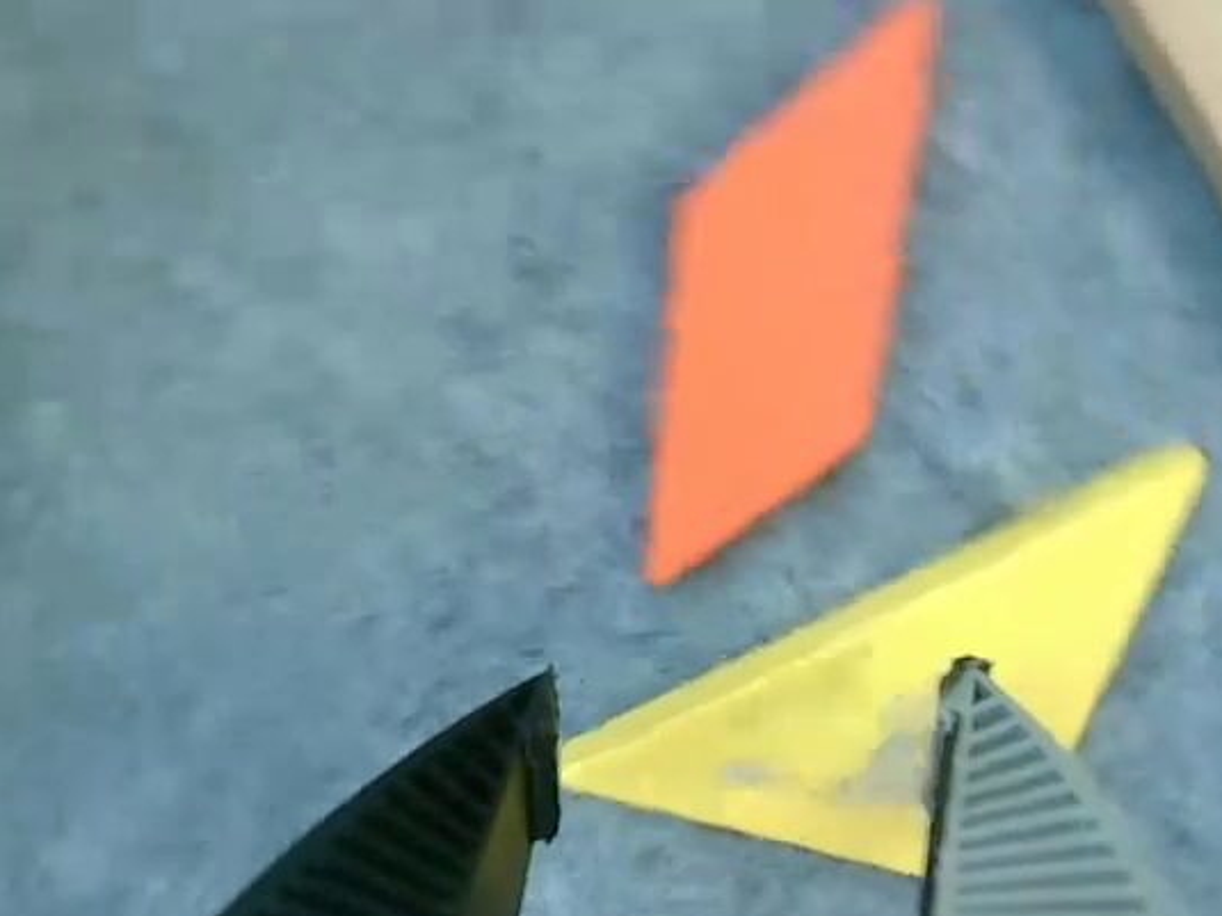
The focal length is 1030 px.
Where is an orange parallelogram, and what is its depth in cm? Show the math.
Position in the image: (791, 238)
Endpoints: (672, 272), (895, 308)
Size in pixels = √((895 − 672)² + (308 − 272)²) = 226 px
Real size ≈ 2.6 cm
Depth = focal length × real size ÷ size in pixels = 1030 × 2.6 ÷ 226 = 11.8 cm
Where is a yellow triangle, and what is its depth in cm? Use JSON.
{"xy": [796, 743], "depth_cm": 14.1}
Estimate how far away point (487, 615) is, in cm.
14.6
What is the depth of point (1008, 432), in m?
0.130
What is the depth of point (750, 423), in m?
0.126
